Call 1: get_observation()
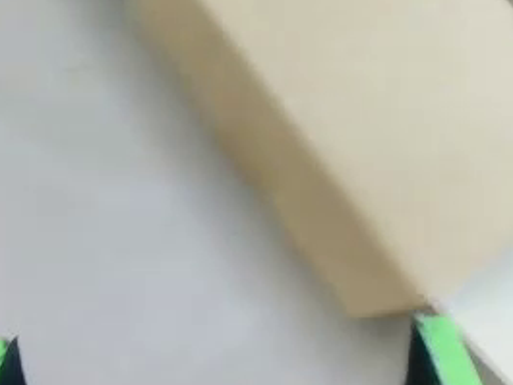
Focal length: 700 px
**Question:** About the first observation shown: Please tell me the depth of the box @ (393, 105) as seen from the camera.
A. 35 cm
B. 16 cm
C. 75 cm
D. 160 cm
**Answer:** A

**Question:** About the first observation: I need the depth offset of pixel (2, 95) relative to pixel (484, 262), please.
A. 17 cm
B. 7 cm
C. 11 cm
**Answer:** B

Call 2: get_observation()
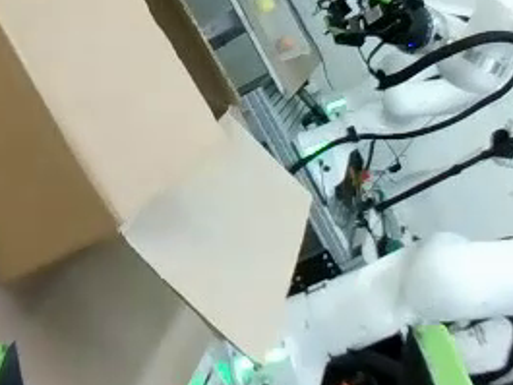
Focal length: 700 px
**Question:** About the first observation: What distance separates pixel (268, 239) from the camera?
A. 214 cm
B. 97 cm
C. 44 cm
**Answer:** C

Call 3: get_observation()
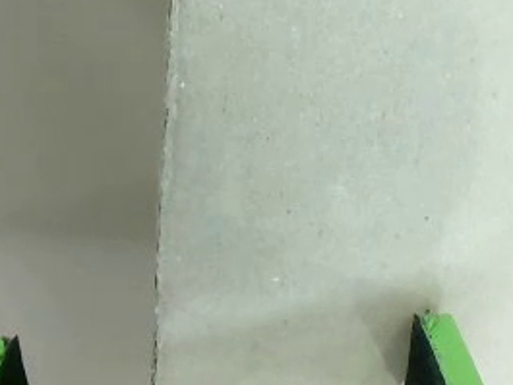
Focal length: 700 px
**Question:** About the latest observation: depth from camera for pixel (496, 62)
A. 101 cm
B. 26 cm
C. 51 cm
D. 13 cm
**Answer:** D

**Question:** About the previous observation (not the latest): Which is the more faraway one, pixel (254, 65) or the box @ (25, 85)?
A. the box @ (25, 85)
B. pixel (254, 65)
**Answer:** B

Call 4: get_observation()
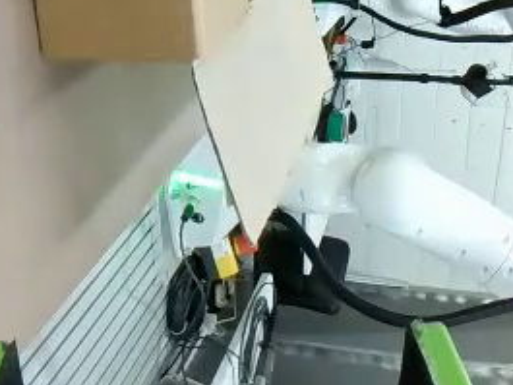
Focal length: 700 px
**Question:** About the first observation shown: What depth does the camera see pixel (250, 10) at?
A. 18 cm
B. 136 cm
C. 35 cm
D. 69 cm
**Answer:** C

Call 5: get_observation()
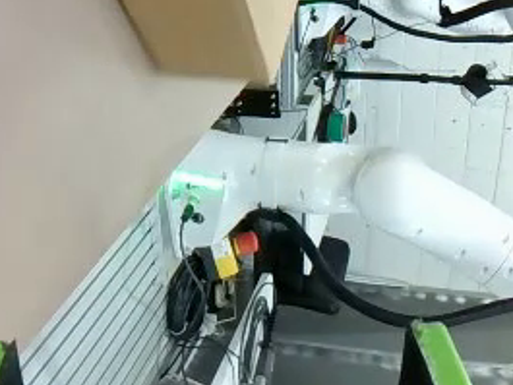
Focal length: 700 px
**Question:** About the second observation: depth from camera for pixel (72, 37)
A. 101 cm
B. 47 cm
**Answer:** B

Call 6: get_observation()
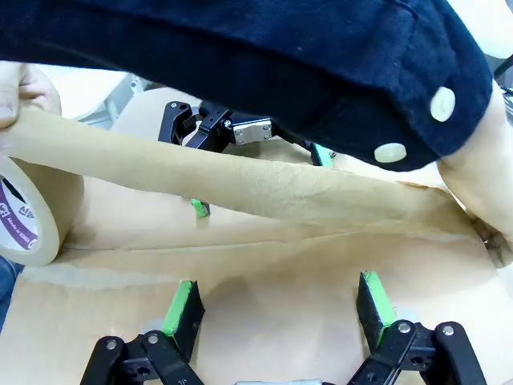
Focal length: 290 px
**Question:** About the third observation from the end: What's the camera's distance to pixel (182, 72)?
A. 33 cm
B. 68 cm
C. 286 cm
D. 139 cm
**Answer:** B

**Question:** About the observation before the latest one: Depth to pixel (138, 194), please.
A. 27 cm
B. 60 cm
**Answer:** B

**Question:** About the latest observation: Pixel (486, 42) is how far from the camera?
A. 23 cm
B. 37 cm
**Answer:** B

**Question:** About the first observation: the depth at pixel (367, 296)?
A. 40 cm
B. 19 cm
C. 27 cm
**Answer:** A

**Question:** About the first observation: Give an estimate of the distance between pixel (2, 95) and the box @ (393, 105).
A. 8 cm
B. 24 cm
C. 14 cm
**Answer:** B

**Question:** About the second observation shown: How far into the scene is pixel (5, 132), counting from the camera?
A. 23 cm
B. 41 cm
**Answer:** B

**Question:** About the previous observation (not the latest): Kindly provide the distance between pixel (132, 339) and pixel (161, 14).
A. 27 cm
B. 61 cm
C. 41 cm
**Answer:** B

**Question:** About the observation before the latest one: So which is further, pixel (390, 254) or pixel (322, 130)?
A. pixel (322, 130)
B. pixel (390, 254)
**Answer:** B

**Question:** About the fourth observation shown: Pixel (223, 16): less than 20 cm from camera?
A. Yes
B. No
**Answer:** B

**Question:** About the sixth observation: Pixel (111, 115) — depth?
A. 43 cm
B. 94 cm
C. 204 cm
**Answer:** B

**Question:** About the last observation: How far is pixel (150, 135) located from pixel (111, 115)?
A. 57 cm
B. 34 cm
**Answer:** A

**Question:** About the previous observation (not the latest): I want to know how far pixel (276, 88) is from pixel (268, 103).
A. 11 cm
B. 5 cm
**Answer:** B

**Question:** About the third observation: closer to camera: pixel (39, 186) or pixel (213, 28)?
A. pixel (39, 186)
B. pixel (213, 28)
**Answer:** B

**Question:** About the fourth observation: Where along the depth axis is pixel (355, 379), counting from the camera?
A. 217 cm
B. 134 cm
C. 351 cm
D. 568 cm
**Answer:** C

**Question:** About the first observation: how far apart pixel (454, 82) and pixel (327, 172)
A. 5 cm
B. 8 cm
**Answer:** B

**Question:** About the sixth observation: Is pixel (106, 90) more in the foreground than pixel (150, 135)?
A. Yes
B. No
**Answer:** B

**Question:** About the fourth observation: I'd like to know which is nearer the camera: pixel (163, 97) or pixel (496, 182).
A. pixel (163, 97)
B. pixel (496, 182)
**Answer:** A

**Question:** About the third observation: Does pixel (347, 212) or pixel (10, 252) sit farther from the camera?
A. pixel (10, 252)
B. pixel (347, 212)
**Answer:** A

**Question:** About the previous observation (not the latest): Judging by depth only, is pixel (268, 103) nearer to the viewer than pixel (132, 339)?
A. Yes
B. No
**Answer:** B

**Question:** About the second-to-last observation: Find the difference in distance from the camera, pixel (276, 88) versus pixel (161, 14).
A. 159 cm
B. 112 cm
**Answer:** A

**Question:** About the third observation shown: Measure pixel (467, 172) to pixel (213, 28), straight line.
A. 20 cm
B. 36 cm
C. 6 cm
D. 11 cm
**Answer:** C

